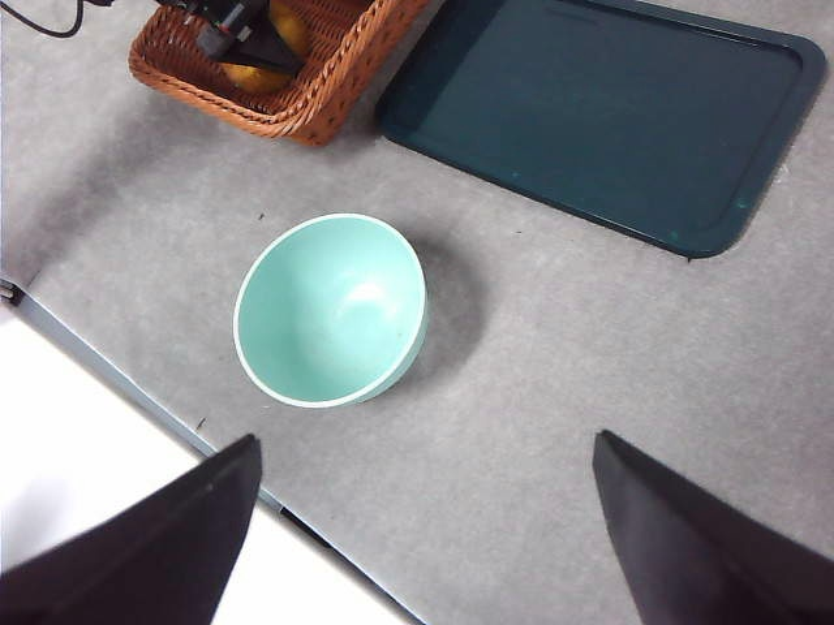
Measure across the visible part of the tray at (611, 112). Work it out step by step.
Real span ~ 27.1 cm
Opposite edges: (427, 27), (780, 161)
Span in pixels = sqrt((780 - 427)**2 + (161 - 27)**2) = 378 px
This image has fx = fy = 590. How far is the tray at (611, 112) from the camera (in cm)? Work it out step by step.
Depth = focal length * real span / span in pixels = 590 * 27.1 / 378 = 42.3 cm
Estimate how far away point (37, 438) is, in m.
0.43
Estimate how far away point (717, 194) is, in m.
0.35
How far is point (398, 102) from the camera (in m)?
0.45
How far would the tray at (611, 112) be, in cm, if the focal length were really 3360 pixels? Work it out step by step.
Depth = focal length * real span / span in pixels = 3360 * 27.1 / 378 = 240.9 cm
